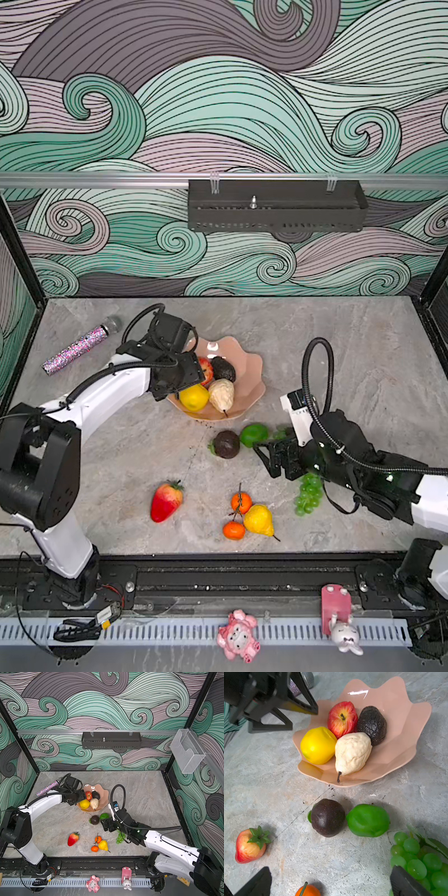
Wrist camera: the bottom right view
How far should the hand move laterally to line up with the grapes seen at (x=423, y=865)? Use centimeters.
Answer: From here, 9.9cm to the right.
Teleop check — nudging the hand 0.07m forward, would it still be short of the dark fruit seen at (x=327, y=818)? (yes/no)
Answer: Yes
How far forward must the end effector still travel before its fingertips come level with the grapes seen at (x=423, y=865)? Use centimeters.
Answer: That'd be 3.8cm.
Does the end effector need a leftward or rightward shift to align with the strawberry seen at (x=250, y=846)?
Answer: For the strawberry seen at (x=250, y=846), it's left.
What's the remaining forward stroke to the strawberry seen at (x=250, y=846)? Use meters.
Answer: Something like 0.127m.
